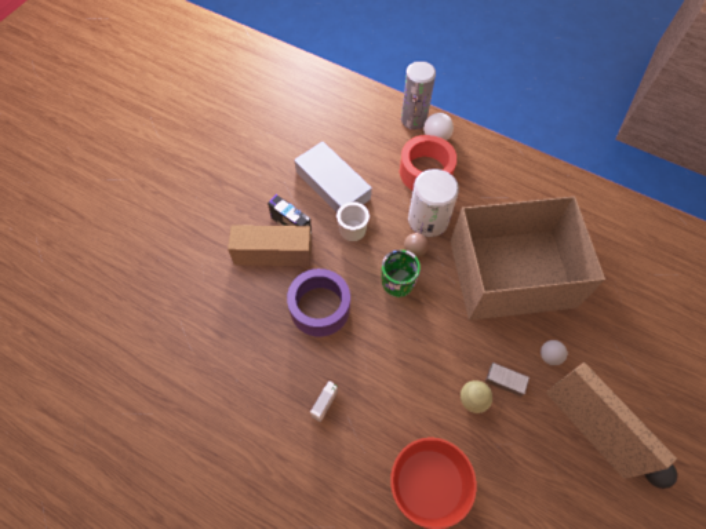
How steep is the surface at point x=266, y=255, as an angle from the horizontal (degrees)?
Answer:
around 88 degrees
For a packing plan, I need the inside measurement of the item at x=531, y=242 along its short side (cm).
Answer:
around 15 cm
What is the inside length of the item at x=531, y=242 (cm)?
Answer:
around 19 cm
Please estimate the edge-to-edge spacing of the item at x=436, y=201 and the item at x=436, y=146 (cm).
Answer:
around 2 cm
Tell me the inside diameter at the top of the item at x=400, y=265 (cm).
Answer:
around 6 cm
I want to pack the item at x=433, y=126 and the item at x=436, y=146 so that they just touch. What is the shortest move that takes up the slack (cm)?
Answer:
around 1 cm
